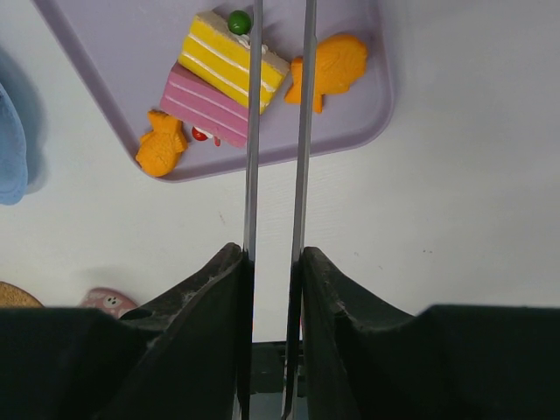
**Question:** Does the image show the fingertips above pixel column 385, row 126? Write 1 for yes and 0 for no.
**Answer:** 0.

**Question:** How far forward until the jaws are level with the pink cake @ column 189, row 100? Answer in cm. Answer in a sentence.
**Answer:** The forward distance from the fingertips along the gripper's axis to the pink cake @ column 189, row 100 is 12.1cm.

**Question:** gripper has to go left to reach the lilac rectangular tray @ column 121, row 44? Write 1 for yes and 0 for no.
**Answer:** 1

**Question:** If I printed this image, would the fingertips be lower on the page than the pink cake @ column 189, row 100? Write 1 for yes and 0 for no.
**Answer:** 1.

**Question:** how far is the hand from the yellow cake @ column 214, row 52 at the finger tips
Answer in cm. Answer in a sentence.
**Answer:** Measured from the fingertips, the yellow cake @ column 214, row 52 is 13.6cm away.

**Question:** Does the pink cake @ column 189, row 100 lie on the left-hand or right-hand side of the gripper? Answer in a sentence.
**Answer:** To line up with the pink cake @ column 189, row 100, the gripper must shift left.

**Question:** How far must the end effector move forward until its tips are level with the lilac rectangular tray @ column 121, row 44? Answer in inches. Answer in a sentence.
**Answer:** Looking down the gripper's axis, the fingertips are behind the lilac rectangular tray @ column 121, row 44 by 6.6in.

